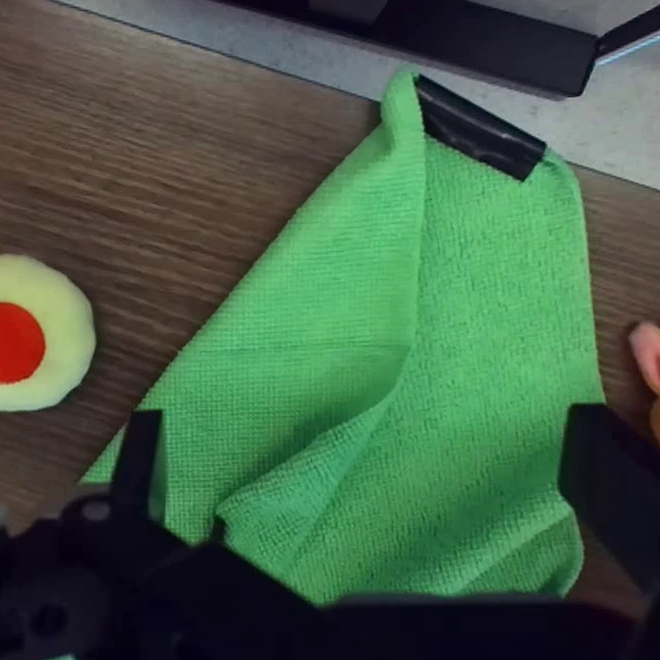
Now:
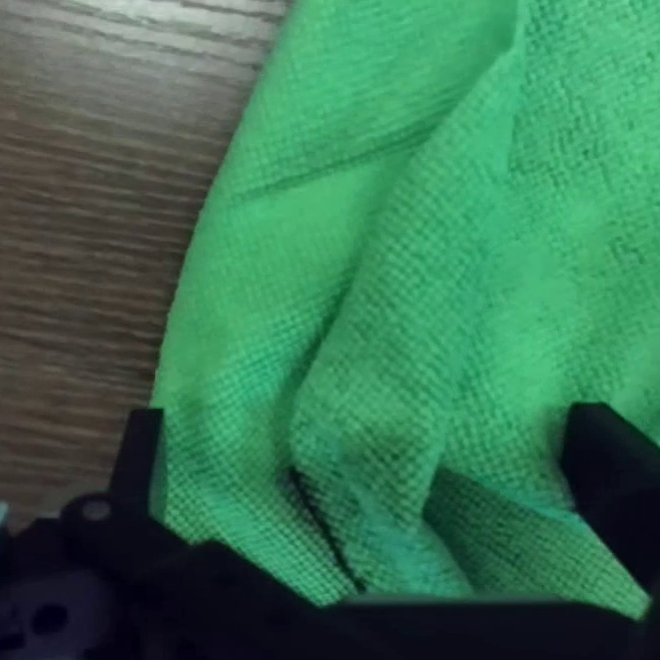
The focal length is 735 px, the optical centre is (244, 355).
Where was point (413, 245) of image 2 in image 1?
hidden
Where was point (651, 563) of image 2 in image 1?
on the gripper
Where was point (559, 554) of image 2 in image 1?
out of view
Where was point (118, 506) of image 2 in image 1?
on the gripper
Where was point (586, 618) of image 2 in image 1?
on the gripper
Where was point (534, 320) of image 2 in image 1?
hidden
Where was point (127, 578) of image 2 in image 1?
on the gripper
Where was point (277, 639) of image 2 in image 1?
on the gripper
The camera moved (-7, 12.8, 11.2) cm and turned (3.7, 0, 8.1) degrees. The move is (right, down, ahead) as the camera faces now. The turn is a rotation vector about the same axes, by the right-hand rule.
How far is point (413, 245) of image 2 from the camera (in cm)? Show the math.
Match in image 1: hidden, so can't triangulate
Depth ≈ 14.5 cm
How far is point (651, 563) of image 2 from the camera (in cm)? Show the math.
Match in image 1: it moves with the camera, so can't triangulate
Depth ≈ 13.0 cm
